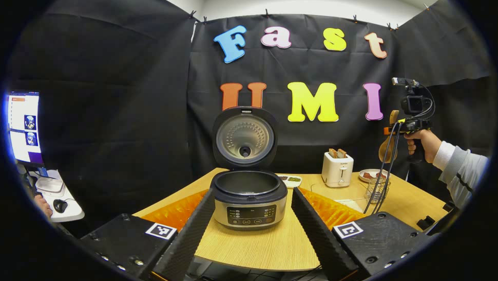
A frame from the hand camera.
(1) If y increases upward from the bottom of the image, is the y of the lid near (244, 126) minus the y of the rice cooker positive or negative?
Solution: positive
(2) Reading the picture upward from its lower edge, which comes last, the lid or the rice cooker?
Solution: the lid
